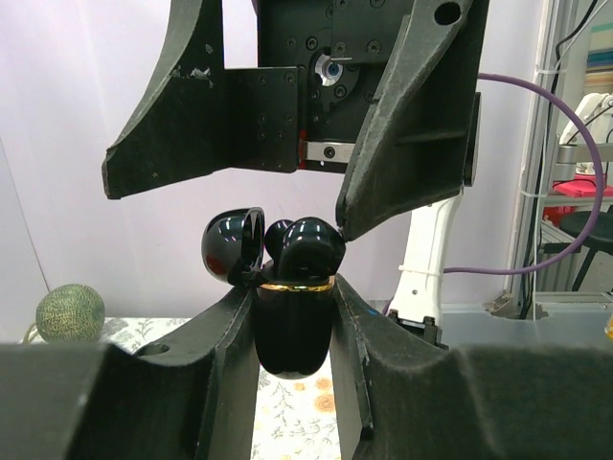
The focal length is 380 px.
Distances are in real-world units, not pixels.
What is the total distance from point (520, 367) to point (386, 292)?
31.11 inches

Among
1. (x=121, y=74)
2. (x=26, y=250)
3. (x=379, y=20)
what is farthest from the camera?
(x=26, y=250)

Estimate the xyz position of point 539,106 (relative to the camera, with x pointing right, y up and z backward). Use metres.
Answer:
(0.407, 0.214, -0.628)

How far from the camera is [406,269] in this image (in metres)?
0.50

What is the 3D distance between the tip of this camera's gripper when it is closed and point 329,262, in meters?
0.04

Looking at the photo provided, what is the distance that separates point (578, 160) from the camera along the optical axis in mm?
641

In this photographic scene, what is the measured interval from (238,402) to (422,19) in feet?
0.41

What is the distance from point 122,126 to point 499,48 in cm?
70.0

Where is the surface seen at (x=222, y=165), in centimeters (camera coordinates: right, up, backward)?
(-3.9, 3.5, -19.5)

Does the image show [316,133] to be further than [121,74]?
No

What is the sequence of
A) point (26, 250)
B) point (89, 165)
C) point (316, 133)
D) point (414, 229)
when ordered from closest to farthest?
point (316, 133) → point (414, 229) → point (89, 165) → point (26, 250)

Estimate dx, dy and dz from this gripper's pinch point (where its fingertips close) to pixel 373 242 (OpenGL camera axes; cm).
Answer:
(15.2, -0.1, -61.4)

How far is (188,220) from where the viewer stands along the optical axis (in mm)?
786

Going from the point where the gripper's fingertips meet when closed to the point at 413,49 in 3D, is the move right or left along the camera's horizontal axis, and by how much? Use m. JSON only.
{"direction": "right", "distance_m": 0.037}

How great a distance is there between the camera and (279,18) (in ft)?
0.59

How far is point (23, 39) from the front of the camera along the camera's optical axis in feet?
2.28

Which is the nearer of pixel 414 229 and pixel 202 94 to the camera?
pixel 202 94

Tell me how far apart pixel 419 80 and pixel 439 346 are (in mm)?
425

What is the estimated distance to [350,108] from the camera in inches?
7.18

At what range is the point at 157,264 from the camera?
828 mm

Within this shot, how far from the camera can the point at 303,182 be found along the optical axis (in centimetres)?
73.5

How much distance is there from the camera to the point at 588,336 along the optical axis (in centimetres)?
65.8

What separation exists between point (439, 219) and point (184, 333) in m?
0.46

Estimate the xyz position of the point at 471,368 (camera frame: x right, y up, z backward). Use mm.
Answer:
(16, -12, -34)

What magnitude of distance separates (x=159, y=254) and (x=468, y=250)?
0.65 meters

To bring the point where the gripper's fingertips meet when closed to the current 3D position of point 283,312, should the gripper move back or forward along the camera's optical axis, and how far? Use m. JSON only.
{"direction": "back", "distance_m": 0.044}

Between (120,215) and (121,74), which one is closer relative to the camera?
(121,74)
